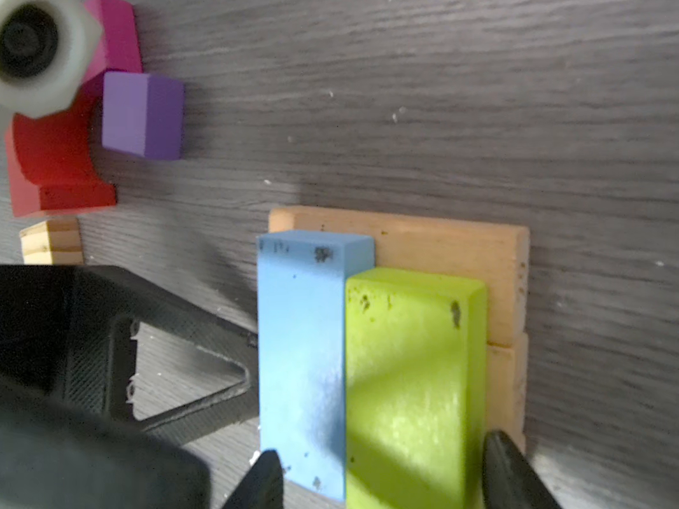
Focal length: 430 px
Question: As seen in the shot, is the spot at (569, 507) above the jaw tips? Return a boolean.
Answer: False.

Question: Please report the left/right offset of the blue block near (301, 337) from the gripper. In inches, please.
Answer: The TCP must translate sideways to align with the blue block near (301, 337), by 0.8 in left.

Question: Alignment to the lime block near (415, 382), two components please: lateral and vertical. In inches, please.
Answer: To face the lime block near (415, 382) head-on, the hand should translate 0.3 in right and 0.6 in up.

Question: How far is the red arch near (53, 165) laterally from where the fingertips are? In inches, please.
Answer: The off-center distance of the red arch near (53, 165) from the gripper centerline is 5.7 in left.

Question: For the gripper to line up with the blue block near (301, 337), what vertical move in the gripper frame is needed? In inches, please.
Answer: According to the wrist camera, the blue block near (301, 337) sits relative to the claw's center line at 0.5 in up.

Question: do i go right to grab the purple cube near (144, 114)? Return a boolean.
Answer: false

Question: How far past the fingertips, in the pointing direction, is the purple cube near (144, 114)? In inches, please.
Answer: The approach depth from the fingertips to the purple cube near (144, 114) is about 3.7 in.

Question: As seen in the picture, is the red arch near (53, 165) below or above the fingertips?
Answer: The red arch near (53, 165) appears above the fingertips in the picture.

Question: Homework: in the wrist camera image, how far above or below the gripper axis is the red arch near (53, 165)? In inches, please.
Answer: Aligning the fingers with the red arch near (53, 165), as seen in the wrist camera, takes a vertical move of 0.7 in up.

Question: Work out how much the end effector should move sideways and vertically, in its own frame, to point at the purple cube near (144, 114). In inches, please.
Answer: The alignment correction needed for the purple cube near (144, 114) in the tool frame is 3.4 in left and 1.8 in up.

